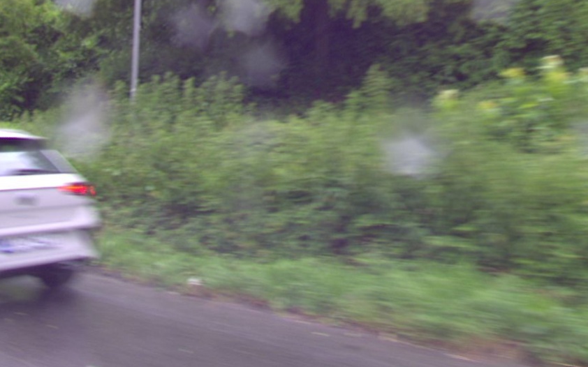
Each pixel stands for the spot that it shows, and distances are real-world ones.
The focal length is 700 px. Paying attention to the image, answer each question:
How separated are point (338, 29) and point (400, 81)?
23.1ft

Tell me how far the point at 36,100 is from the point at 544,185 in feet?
75.7

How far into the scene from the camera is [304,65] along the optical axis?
18.8m

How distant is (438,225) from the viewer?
6322 mm

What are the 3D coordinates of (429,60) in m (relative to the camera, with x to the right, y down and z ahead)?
(2.88, -2.58, 14.95)

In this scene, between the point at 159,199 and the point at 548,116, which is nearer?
the point at 159,199

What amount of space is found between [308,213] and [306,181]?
52 cm

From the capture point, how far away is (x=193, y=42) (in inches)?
843

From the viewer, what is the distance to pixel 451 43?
14.8m

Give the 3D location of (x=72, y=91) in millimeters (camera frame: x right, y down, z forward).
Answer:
(-7829, -3150, 24042)

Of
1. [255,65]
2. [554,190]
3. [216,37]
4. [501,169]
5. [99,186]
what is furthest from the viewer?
[216,37]

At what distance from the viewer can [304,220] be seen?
23.2 ft

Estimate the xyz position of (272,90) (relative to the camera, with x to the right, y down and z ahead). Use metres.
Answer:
(-0.58, -2.33, 17.73)

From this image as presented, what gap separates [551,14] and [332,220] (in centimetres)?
858

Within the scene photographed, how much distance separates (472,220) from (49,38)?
23.1 m

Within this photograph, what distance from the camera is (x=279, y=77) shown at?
17.6 m

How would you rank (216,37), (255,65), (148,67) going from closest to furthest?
1. (255,65)
2. (148,67)
3. (216,37)

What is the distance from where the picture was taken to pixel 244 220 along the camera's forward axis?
7.68 meters

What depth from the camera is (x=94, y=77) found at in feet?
81.6

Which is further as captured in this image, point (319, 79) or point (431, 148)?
point (319, 79)

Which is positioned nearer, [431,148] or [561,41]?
[431,148]

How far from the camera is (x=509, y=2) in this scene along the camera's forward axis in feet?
46.0

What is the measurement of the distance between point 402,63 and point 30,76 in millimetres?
15490
